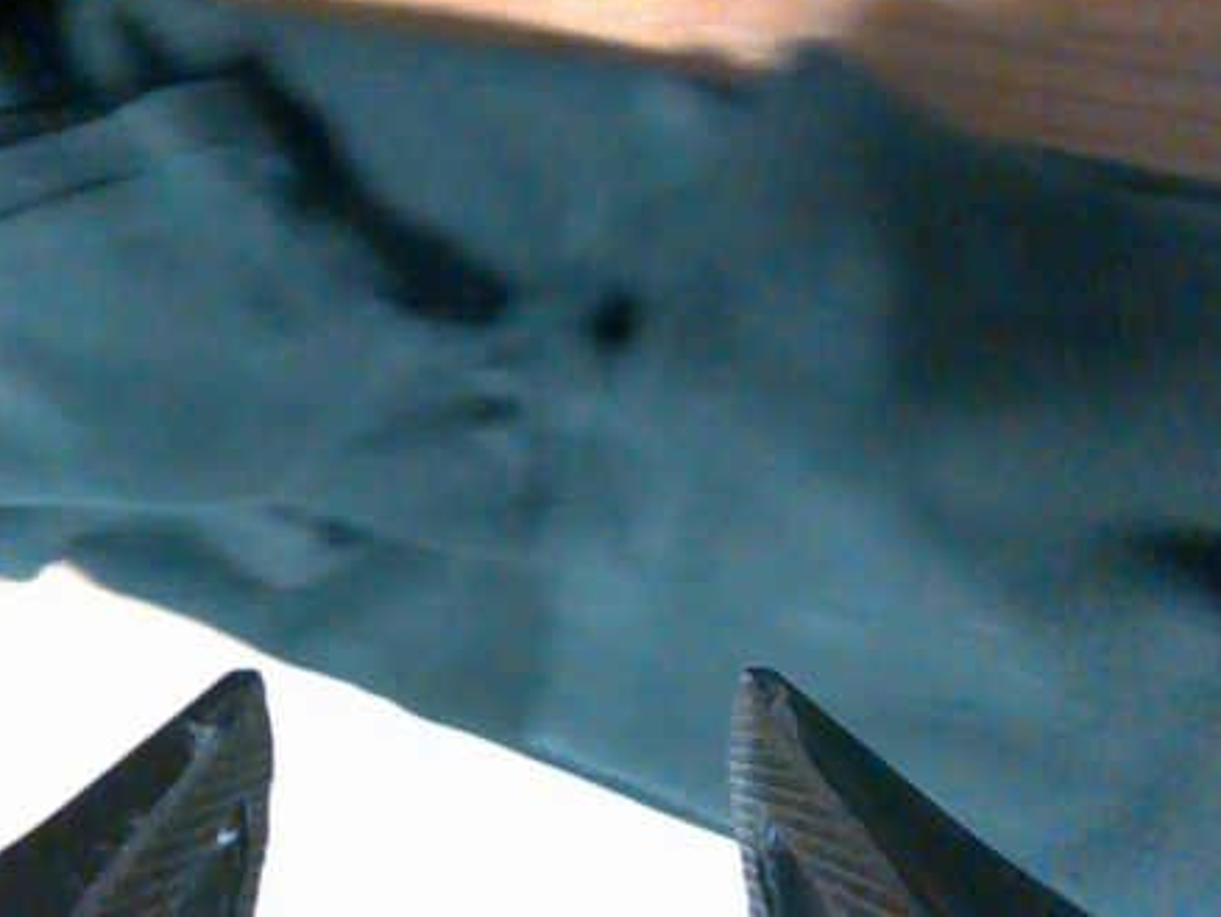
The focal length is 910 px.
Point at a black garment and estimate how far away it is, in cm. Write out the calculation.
Location: (572, 383)
Edges: (508, 743), (656, 70)
Span in pixels = sqrt((656 - 508)^2 + (743 - 70)^2) = 689 px
Physical span ≈ 15.5 cm
Depth = focal length * physical span / span in pixels = 910 * 15.5 / 689 = 20.5 cm
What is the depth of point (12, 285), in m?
0.216
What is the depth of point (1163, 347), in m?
0.149
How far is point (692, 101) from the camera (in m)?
0.171
